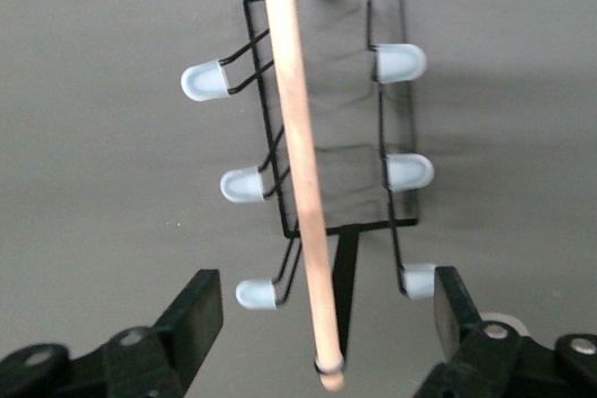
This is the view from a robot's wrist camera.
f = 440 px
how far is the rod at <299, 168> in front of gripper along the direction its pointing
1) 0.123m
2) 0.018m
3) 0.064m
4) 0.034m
3
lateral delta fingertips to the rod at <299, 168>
0.019m left
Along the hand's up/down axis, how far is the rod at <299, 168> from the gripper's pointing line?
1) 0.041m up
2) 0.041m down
1
